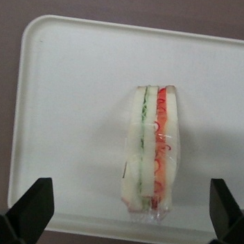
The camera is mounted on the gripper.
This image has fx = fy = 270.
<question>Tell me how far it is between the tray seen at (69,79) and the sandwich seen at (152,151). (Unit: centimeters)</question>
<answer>The segment joining the tray seen at (69,79) and the sandwich seen at (152,151) has a length of 14.7 centimeters.</answer>
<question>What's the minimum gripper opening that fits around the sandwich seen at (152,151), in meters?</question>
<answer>The true width of the sandwich seen at (152,151) is 0.052 meters.</answer>
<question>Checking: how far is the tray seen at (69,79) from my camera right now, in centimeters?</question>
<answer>Seen from the camera, the tray seen at (69,79) lies at a depth of 32.6 centimeters.</answer>
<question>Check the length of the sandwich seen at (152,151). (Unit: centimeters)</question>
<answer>In real life, the sandwich seen at (152,151) is about 12.4 centimeters long.</answer>
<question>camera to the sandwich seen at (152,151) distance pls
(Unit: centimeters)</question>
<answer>The range from the camera to the sandwich seen at (152,151) is 24.6 centimeters.</answer>
